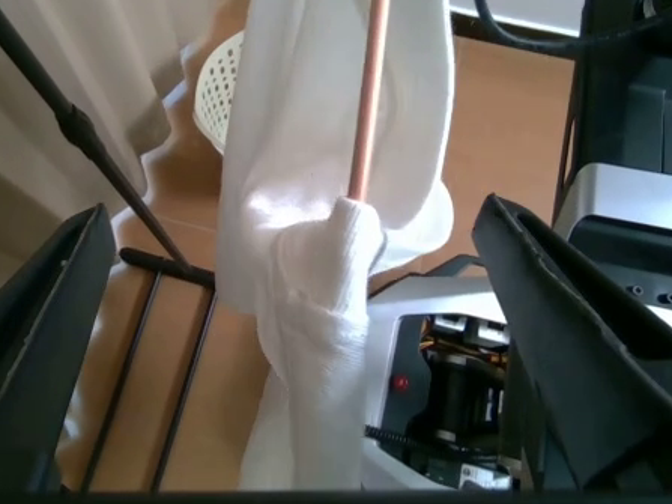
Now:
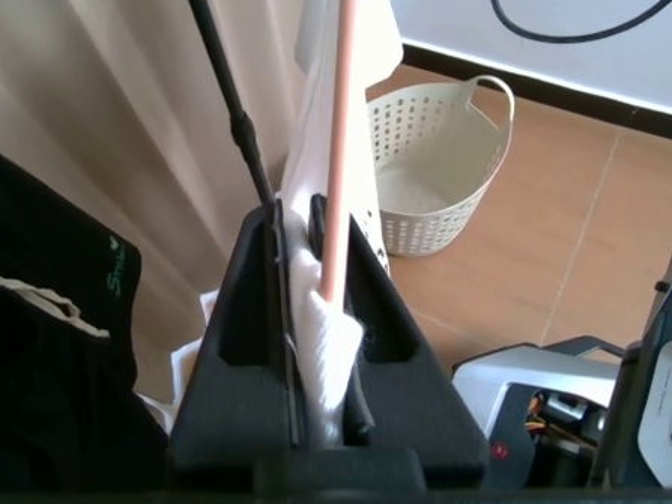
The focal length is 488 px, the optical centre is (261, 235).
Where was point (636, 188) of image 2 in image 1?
[481, 97]
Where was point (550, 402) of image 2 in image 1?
[437, 321]
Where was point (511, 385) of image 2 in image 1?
[405, 317]
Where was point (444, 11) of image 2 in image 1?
out of view
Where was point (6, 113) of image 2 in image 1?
out of view
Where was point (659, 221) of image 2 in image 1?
[503, 127]
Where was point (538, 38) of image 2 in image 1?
out of view
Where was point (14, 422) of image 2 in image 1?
out of view
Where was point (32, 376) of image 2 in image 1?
out of view
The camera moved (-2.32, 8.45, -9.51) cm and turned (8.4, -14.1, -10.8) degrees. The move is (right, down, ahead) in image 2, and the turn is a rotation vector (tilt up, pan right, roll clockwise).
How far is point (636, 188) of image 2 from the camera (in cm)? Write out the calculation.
In image 1: (481, 97)
Lens distortion: small
Without the rotation = (481, 97) rotated by (-8.4, 14.1, 10.8) degrees = (658, 217)
Disparity in y = 217 - 188 = 29 px
Pixels from centre = 217 - 235 = -18 px
Depth = (focal length × move down - pixels from centre × move ahead) / disparity = (488 × 8.45 - (-18) × (-9.51)) / 29 = (4123.6 - 171.18) / 29 = 3952.42 / 29 = 136.3 cm
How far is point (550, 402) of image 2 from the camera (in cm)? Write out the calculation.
In image 1: (437, 321)
Lens distortion: small
Without the rotation = (437, 321) rotated by (-8.4, 14.1, 10.8) degrees = (570, 465)
Disparity in y = 465 - 402 = 63 px
Pixels from centre = 465 - 235 = 230 px
Depth = (focal length × move down - pixels from centre × move ahead) / disparity = (488 × 8.45 - 230 × (-9.51)) / 63 = (4123.6 - (-2187.3)) / 63 = 6310.9 / 63 = 100.2 cm
